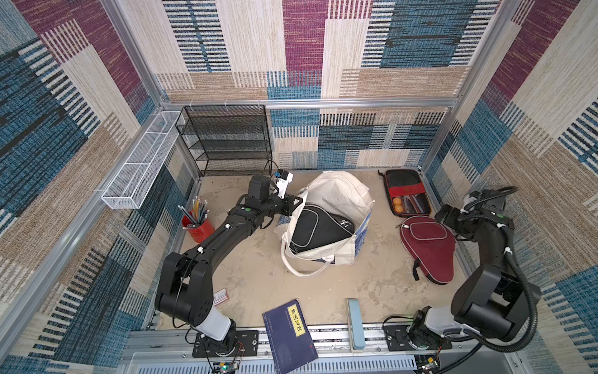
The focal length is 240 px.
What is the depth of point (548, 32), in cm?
62.1
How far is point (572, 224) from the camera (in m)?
0.576
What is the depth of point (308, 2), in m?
0.710
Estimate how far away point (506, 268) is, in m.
0.450
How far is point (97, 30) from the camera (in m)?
0.670
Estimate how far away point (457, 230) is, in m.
0.759
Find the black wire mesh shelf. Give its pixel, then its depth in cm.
(220, 141), 111.3 cm
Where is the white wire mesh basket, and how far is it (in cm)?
(131, 186), 72.0 cm
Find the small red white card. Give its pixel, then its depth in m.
(223, 296), 0.835 m
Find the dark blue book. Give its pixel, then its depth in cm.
(291, 343), 74.1 cm
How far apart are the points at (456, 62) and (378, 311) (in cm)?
93.2
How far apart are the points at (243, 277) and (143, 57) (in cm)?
85.5
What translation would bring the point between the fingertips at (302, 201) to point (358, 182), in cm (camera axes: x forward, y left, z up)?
0.7, -20.4, 6.8
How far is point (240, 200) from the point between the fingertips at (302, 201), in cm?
23.9
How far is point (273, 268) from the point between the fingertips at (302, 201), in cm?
29.1
